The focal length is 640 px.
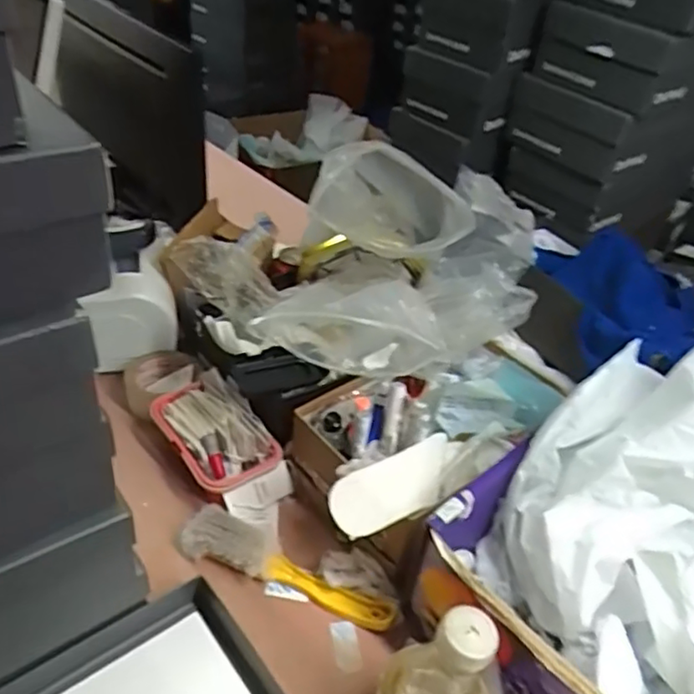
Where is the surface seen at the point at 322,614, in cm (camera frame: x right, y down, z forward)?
(-2.5, 26.9, 64.6)

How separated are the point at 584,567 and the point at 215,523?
363mm

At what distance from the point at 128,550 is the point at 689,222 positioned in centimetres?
263.9

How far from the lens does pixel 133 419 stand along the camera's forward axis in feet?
2.67

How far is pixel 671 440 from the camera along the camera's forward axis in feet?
1.77

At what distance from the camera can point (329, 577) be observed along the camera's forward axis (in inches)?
26.03

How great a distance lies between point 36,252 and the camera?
348mm

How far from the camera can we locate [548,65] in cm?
90.3

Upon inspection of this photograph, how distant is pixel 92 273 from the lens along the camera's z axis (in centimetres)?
37.2

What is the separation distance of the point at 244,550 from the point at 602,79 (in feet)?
2.42

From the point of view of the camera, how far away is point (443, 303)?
2.574 ft

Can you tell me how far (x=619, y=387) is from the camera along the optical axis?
612 millimetres

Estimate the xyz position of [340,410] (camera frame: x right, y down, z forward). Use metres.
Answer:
(-0.007, 0.070, 0.705)

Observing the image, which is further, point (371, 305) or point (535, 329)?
point (535, 329)

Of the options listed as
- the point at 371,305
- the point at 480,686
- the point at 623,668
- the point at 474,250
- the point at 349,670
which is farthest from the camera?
the point at 474,250

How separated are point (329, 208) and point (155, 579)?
45.9 cm

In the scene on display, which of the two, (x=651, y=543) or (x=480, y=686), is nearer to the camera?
(x=480, y=686)

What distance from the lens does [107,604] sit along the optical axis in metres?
0.55

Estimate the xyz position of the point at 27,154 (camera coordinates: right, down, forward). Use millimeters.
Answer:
(-161, -97, 322)

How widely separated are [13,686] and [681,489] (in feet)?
1.93

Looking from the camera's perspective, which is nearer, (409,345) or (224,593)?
(224,593)

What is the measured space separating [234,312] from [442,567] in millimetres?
428

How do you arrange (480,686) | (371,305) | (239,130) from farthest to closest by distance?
(239,130) > (371,305) > (480,686)
